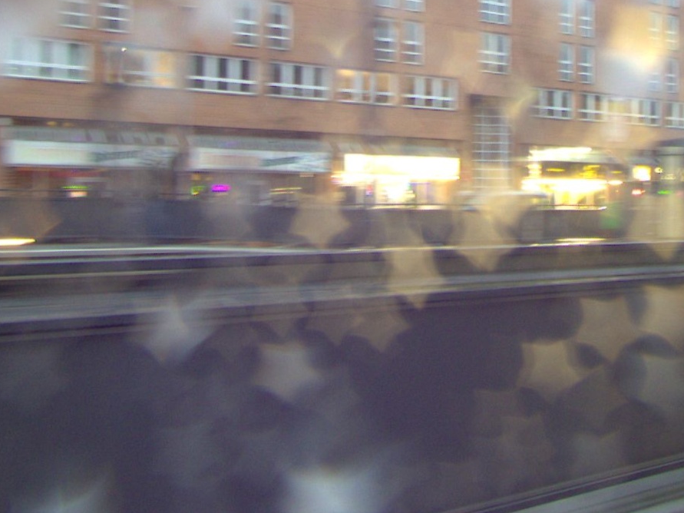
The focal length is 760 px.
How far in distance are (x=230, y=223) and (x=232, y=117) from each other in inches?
824

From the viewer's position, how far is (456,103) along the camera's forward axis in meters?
41.3

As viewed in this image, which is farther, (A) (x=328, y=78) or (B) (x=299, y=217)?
(A) (x=328, y=78)

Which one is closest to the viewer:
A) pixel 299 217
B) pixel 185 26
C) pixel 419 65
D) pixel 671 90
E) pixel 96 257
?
pixel 96 257

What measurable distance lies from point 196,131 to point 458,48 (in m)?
15.6

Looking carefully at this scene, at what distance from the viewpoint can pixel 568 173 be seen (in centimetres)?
4482

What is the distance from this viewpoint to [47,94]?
3164 centimetres

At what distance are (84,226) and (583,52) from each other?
41148 millimetres

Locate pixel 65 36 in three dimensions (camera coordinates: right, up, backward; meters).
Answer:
(-11.81, 9.06, -31.89)

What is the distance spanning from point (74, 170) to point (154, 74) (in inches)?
255

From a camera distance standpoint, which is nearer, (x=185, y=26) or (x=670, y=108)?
(x=185, y=26)

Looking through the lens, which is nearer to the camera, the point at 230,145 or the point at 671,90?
the point at 230,145

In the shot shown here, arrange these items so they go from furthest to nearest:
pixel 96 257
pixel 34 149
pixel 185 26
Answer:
1. pixel 185 26
2. pixel 34 149
3. pixel 96 257

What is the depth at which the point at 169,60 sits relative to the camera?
3402 centimetres

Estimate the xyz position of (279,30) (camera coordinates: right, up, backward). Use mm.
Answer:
(-3257, 11182, -38131)

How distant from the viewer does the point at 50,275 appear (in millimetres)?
10578

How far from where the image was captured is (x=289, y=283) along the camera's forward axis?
1195 centimetres

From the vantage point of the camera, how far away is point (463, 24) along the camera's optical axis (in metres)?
41.1

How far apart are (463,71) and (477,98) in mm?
2924

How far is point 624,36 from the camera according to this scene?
4704 cm

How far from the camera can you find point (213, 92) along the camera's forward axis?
3492 cm

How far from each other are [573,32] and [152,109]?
26.2m

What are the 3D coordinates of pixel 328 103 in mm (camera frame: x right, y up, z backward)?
(-664, 7458, -37702)
